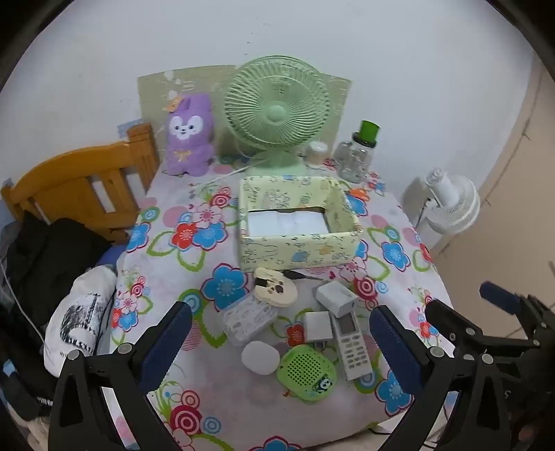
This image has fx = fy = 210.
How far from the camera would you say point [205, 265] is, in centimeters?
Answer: 36.8 centimeters.
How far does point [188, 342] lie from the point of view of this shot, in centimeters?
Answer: 28.0 centimeters.
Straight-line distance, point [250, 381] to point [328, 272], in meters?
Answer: 0.236 meters.
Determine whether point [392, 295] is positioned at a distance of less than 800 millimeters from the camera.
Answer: Yes.
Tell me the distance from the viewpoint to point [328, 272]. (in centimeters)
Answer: 39.1 centimeters.
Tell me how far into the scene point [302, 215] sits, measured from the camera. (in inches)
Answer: 18.1 inches.
